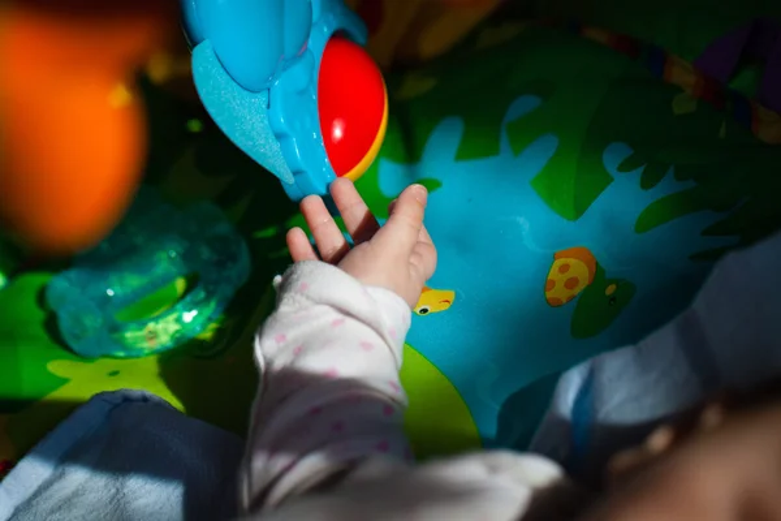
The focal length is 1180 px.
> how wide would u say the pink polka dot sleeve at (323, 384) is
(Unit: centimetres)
Approx. 5.9 centimetres.
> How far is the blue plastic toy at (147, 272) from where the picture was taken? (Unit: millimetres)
Approx. 606 millimetres.
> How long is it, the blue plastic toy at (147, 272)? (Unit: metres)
Approx. 0.101 metres.
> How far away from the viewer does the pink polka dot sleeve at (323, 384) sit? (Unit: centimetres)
Approx. 45.1 centimetres.
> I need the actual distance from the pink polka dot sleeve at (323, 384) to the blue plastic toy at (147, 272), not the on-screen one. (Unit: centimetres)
Approx. 18.9 centimetres.
